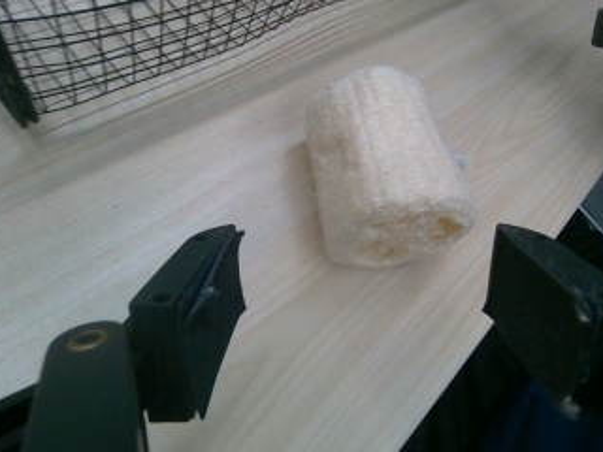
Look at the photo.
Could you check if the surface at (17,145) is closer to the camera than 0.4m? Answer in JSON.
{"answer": true}
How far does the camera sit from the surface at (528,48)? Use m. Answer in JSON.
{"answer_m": 0.338}
